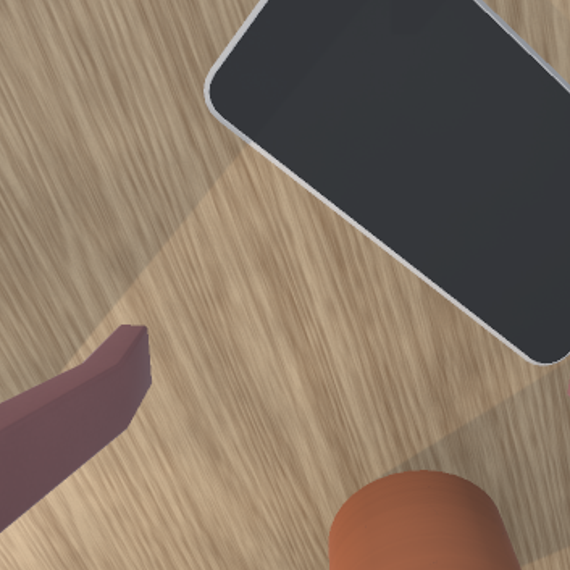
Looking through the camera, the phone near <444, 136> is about 0.181 m away.
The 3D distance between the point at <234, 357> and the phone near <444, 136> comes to 0.111 m.
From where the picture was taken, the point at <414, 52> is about 0.172 m away.
